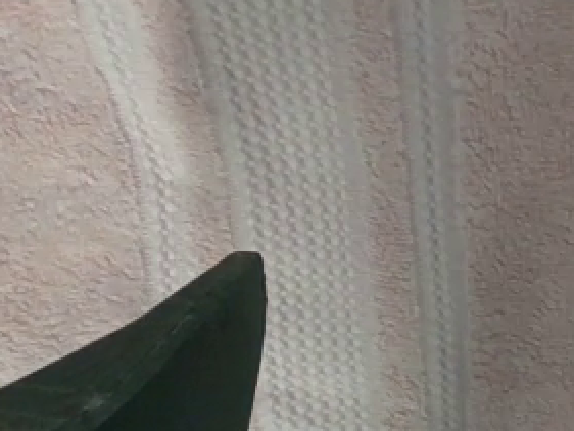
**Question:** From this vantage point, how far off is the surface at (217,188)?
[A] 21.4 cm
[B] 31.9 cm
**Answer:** [A]

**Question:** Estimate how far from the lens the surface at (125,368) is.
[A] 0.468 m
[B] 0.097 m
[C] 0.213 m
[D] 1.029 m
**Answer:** [B]

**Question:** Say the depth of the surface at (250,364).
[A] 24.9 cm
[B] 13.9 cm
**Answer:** [B]

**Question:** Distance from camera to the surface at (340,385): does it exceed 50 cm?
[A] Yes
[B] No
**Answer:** [B]

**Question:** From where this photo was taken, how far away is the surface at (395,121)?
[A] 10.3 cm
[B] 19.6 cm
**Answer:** [B]

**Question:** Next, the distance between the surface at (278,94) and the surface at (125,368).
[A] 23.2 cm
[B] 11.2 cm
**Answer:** [B]

